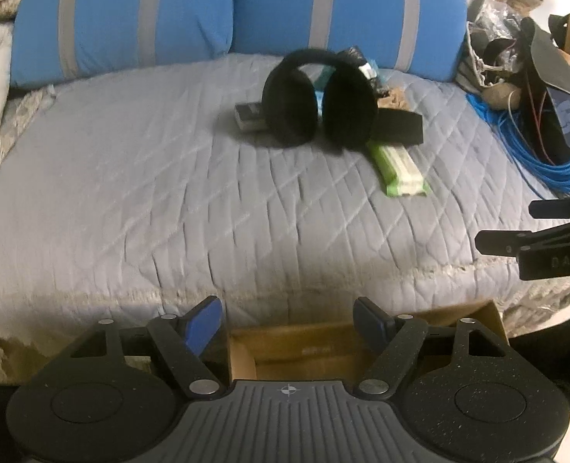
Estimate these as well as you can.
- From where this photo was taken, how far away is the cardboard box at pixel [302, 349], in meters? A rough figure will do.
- 0.24 m
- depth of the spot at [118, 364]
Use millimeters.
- 60 mm
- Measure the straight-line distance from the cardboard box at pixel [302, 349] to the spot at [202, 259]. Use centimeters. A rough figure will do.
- 12 cm
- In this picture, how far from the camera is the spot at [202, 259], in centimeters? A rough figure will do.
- 26 cm
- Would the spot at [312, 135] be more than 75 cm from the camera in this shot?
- no
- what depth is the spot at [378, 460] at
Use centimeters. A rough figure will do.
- 4 cm
